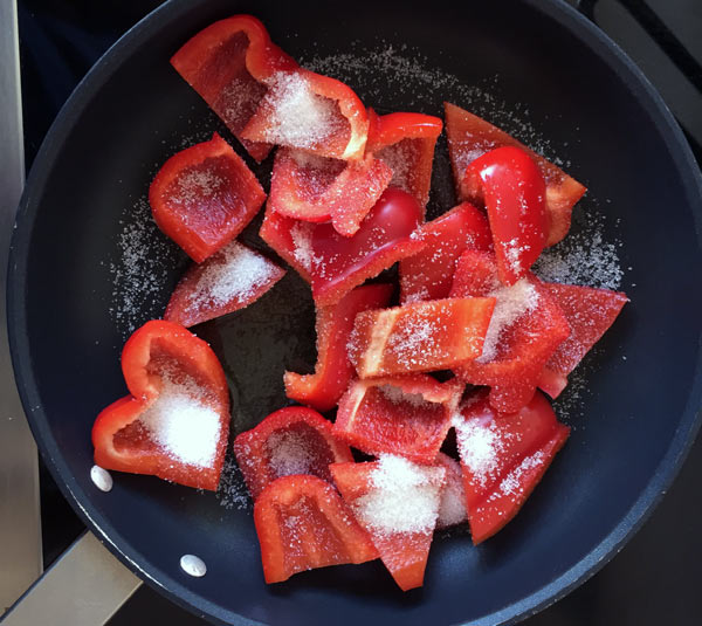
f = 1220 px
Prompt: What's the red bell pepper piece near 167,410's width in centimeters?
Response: The red bell pepper piece near 167,410: about 4.7 centimeters.

